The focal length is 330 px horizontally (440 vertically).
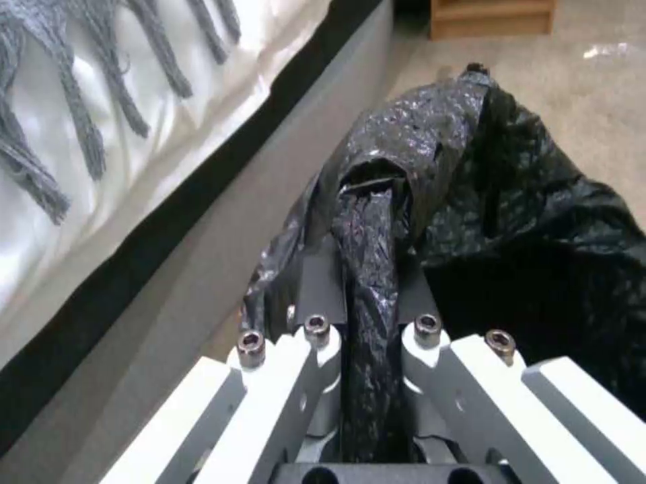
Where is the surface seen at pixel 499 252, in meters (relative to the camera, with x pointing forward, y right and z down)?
(0.188, 0.101, 0.003)

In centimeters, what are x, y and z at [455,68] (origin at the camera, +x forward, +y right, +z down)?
(107.9, 43.4, -43.6)

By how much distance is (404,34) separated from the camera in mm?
1370

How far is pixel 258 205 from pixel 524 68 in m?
0.893

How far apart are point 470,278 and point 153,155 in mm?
322

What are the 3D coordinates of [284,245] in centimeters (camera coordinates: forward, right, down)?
(15.1, -1.8, 0.0)

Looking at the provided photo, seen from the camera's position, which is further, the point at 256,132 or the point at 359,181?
the point at 256,132

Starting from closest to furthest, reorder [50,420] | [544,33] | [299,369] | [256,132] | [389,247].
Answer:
1. [299,369]
2. [389,247]
3. [50,420]
4. [256,132]
5. [544,33]

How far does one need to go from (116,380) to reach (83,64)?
0.334m

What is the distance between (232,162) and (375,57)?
640 millimetres

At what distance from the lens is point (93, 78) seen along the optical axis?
28.7 centimetres

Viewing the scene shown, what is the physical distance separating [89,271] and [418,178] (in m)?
0.364

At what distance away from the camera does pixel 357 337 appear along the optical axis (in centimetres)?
9.9

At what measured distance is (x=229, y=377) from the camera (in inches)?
3.20

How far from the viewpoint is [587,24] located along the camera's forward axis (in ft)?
3.580

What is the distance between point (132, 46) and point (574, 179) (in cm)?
36.9

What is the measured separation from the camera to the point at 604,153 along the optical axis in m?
0.696

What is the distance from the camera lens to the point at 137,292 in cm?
41.8

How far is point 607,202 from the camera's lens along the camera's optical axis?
0.182 m

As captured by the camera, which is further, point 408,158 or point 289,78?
point 289,78

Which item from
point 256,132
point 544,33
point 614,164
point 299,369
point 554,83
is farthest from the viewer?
point 544,33

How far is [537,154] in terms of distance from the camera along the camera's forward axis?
17.0cm
